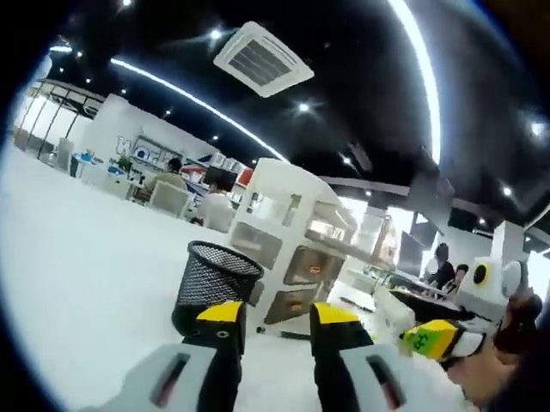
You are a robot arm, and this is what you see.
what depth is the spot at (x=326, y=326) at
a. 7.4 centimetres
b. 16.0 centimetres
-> a.
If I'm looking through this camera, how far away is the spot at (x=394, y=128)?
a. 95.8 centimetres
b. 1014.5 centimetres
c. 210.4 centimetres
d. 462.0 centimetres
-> c.
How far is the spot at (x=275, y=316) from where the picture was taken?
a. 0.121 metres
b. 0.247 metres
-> b.
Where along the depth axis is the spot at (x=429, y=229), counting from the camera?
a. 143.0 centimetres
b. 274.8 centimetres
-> a.
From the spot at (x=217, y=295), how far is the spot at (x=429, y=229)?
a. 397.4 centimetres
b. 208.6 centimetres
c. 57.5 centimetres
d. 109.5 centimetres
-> b.
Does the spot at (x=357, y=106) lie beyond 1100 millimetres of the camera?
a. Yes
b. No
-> a.
